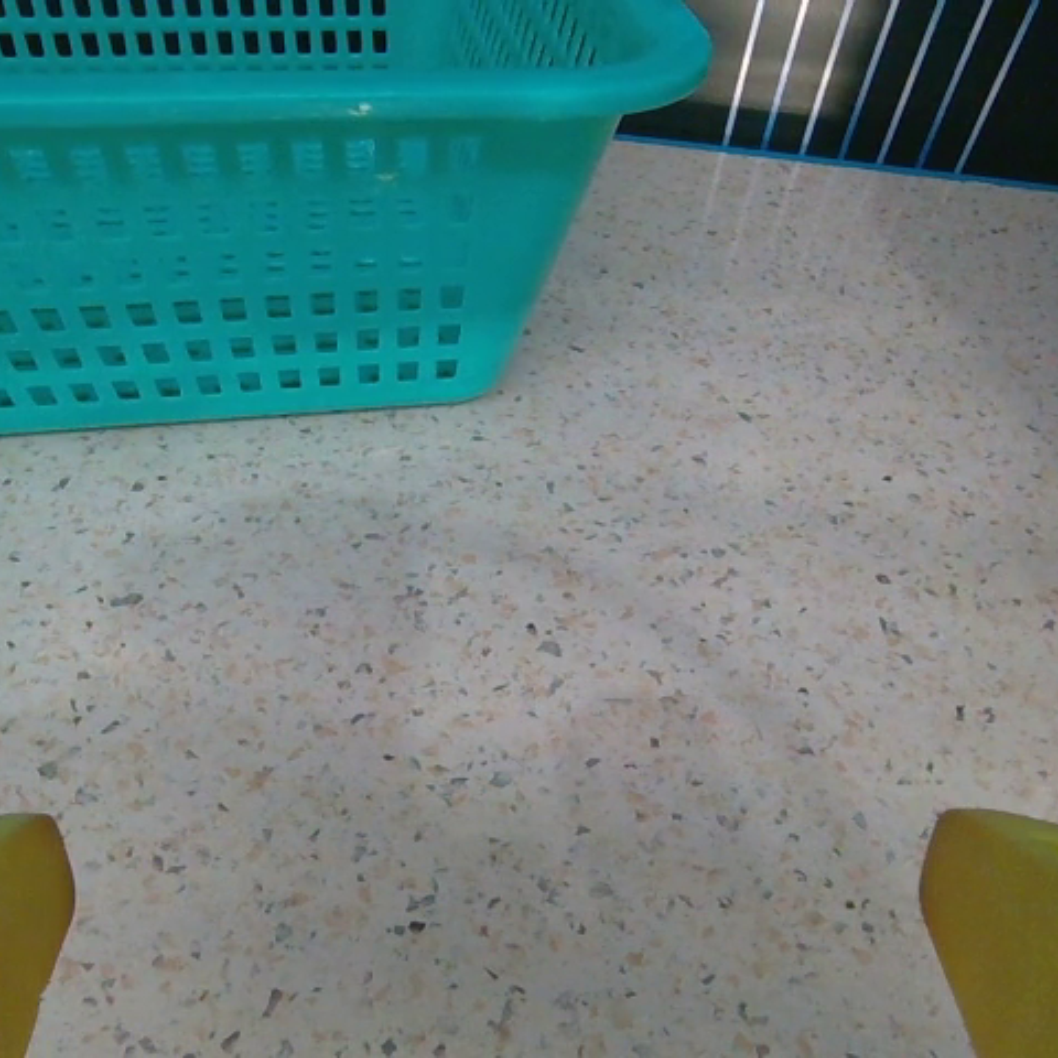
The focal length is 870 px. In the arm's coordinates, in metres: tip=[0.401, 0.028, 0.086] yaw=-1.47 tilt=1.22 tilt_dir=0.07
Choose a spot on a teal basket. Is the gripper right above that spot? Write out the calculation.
Teal basket: pixel (65, 214)
Spot straight below the gripper: (464, 1040)
Offset right in the image ≈ -0.086 m
Offset up in the image ≈ 0.127 m
Image right, in the arm's axes = (cos(yaw), sin(yaw)) = (cos(-1.47), sin(-1.47)) = (0.101, -0.995)
Image up, in the arm's axes = (-sin(yaw), cos(yaw)) = (0.995, 0.101)
Move = offset right × image right + offset up × image up = -0.086 × (0.101, -0.995) + 0.127 × (0.995, 0.101) = (0.118, 0.098) m
Target = tip + move = (0.401, 0.028) + (0.118, 0.098) = (0.519, 0.126) m
Distance to move = √(0.118² + 0.098²) = 0.153 m
Lined up (within 0.02 m)? 0.153 ≥ 0.02, so no
